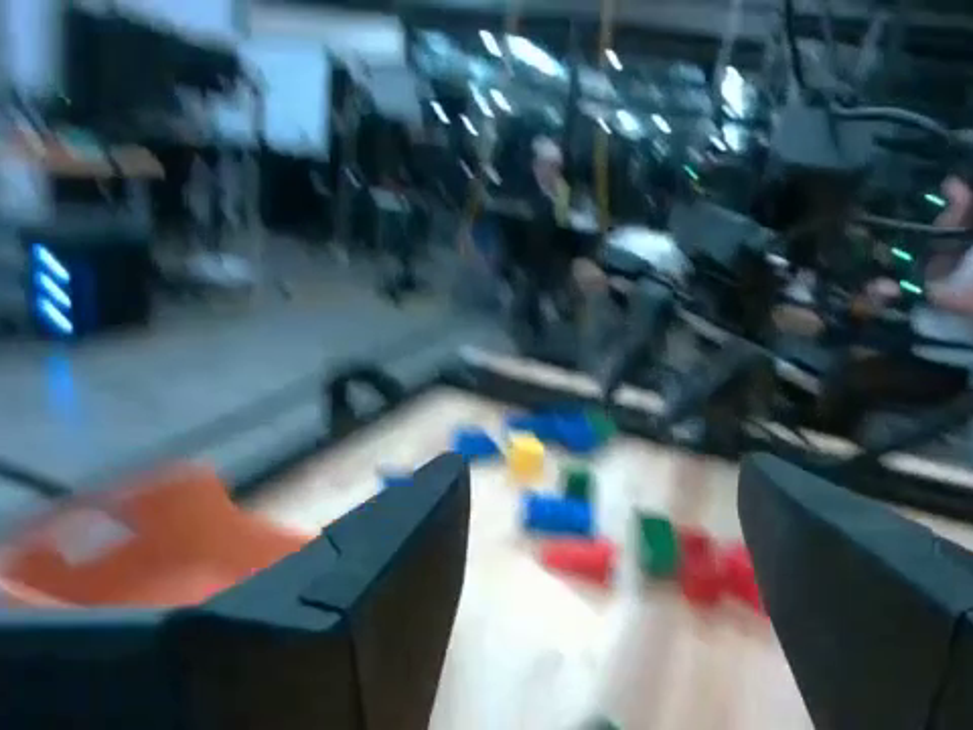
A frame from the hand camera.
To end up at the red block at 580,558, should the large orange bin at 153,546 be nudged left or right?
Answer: right
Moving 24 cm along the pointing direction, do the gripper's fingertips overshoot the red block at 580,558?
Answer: no
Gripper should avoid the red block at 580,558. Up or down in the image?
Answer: up
